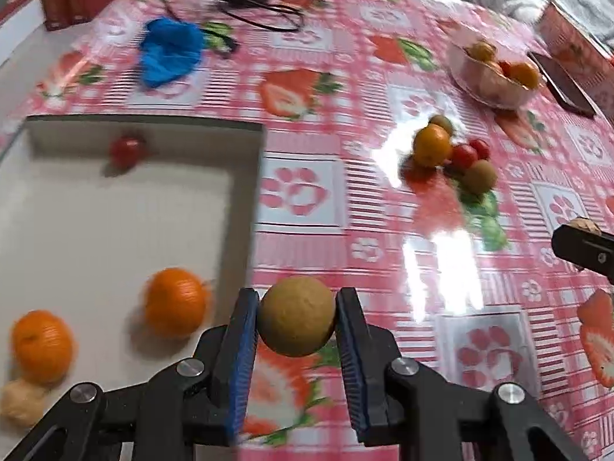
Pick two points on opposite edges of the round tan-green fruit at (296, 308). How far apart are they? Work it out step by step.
True size: about 2.6 cm
Edges: (291, 356), (300, 275)
Apparent size = sqrt((300 - 291)^2 + (356 - 275)^2) = 81 px
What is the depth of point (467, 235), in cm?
24.0
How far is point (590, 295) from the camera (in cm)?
21.1
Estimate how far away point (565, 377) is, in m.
0.17
